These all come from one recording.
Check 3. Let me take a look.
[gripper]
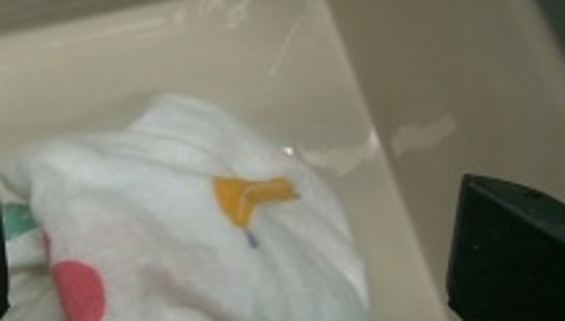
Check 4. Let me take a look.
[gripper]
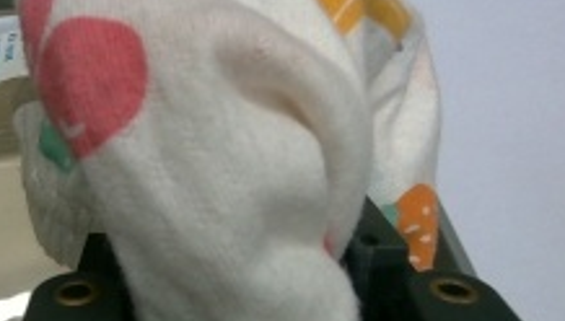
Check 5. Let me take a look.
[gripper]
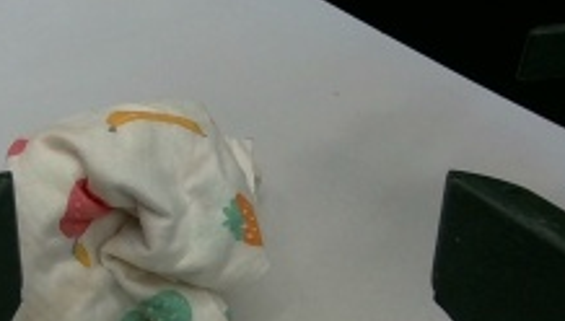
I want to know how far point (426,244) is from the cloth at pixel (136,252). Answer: 8.3 in.
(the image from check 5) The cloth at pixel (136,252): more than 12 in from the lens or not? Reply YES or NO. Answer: NO.
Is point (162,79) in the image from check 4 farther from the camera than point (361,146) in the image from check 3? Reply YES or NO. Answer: NO.
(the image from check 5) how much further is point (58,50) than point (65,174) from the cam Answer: 7.7 in.
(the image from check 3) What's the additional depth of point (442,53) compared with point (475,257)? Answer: 2.6 in.
